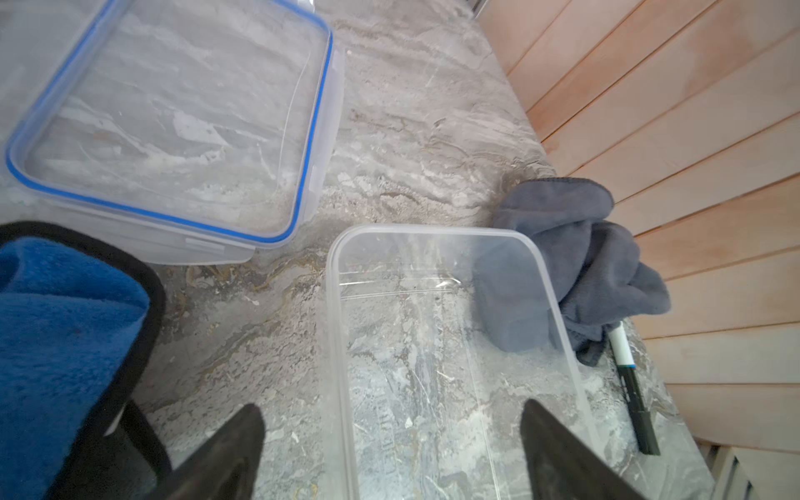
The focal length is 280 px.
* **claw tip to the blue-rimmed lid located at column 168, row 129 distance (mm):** 220
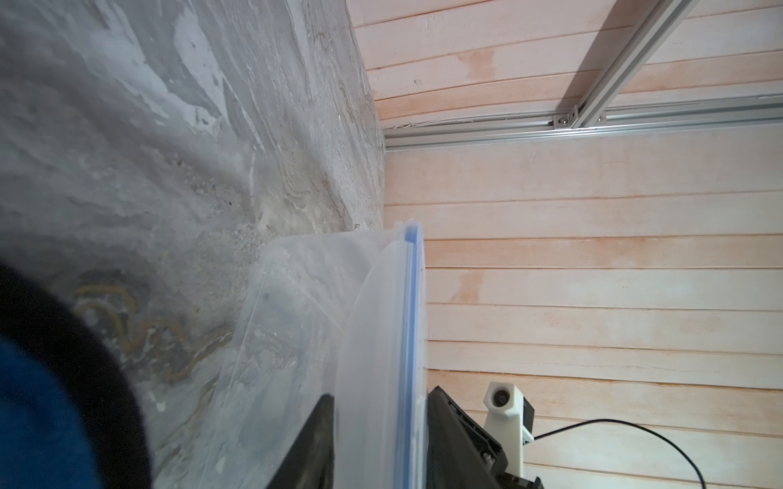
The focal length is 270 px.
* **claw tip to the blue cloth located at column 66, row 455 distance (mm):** 86
